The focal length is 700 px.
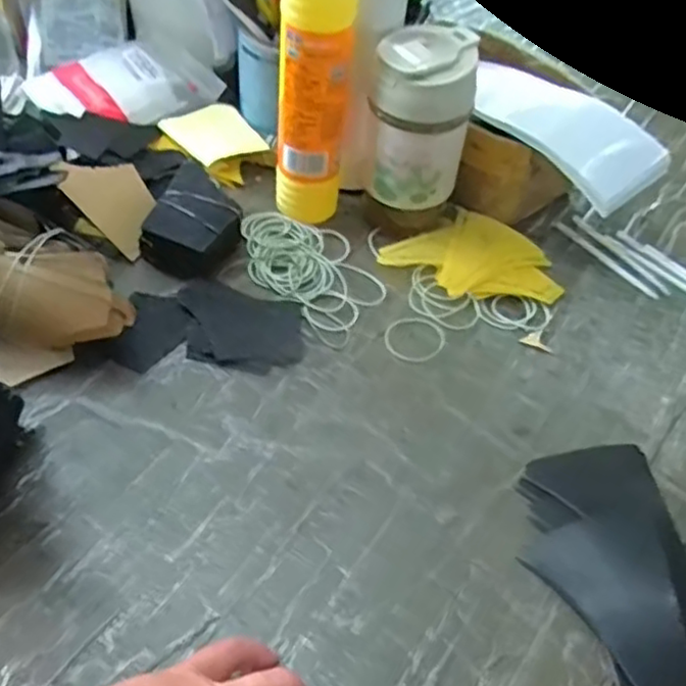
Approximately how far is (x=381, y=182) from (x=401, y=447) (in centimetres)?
22.2

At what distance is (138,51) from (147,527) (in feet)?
1.57

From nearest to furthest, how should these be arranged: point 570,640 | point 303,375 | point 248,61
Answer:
point 570,640 < point 303,375 < point 248,61

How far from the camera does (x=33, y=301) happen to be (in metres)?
0.45

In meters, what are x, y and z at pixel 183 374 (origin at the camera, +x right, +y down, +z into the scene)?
(-0.114, 0.022, 0.497)

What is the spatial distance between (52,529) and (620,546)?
0.34 m

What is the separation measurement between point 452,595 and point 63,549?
228 millimetres

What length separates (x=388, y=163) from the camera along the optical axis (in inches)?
21.89

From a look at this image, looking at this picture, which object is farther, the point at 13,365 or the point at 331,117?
the point at 331,117

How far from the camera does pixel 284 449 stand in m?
0.46

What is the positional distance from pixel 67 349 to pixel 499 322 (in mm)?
322

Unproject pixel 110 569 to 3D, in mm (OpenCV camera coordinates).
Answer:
(-133, 130, 400)

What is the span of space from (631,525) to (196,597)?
263 millimetres

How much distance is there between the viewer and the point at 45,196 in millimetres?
551

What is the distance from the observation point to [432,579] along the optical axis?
1.347 ft

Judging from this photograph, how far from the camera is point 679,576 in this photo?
0.41 metres

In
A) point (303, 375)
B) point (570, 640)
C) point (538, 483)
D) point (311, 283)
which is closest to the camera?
point (570, 640)

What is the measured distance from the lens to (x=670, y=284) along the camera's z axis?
23.17 inches

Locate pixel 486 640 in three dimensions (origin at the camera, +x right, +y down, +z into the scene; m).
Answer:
(0.080, 0.167, 0.391)

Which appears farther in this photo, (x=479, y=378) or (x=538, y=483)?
(x=479, y=378)

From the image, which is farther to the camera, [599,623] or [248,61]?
[248,61]

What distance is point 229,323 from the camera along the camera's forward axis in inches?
20.70

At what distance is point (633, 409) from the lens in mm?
501
